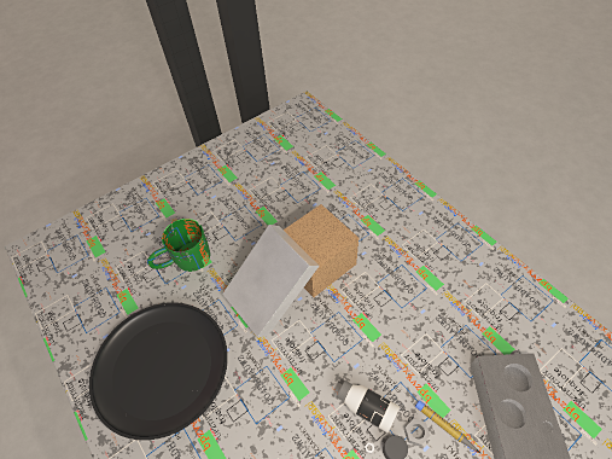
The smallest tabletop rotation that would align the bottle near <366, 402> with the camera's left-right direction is 31 deg.
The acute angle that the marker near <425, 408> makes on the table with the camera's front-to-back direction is 46 deg.
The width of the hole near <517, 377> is 4 cm.
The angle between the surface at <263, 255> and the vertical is 49 deg.
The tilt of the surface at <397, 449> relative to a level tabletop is 0 deg.
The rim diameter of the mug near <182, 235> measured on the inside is 7 cm.
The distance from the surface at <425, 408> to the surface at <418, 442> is 5 cm.
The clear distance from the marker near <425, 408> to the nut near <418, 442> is 1 cm.
